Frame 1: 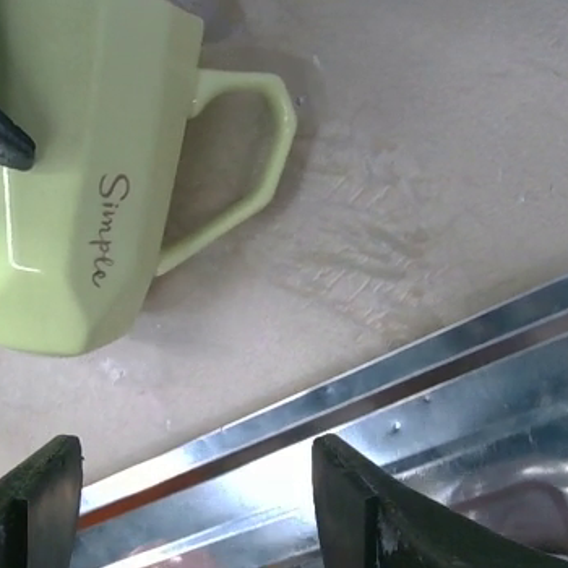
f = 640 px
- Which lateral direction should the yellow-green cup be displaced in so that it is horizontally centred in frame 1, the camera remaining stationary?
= right
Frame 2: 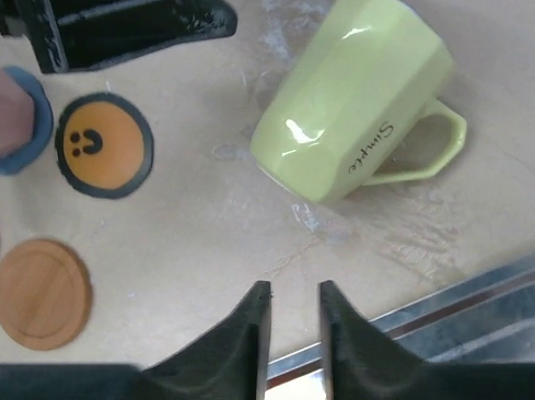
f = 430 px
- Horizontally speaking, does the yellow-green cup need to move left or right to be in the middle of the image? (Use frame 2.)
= left
